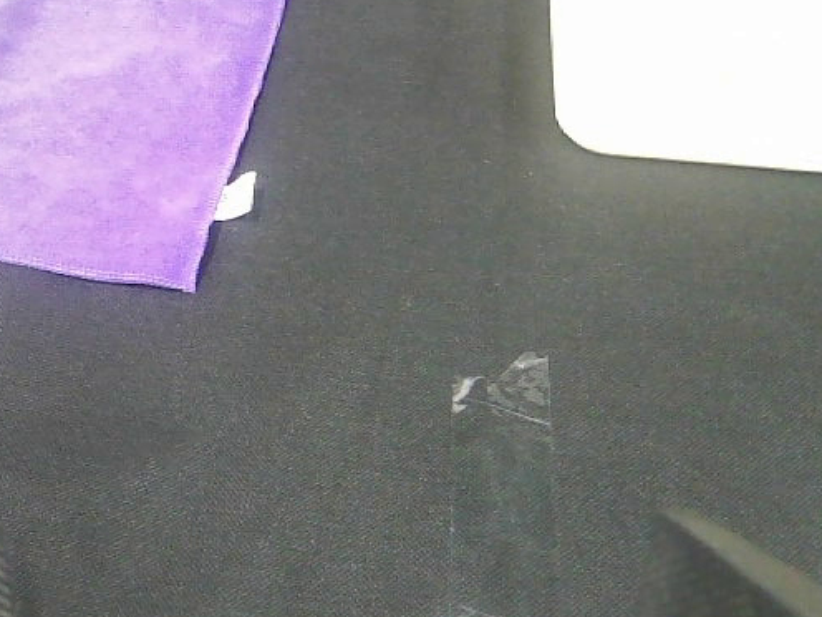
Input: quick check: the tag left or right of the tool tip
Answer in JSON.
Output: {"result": "left"}
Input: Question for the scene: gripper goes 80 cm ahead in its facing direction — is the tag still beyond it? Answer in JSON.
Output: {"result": false}
